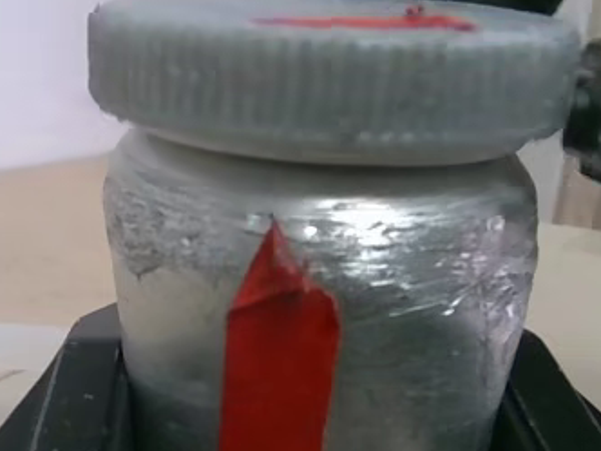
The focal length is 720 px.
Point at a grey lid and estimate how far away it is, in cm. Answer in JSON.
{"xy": [265, 75], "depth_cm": 5.5}
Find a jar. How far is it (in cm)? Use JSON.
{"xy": [357, 124], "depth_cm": 5.6}
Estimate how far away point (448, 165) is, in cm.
6.0
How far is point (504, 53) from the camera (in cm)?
5.5
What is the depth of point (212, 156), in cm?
6.3
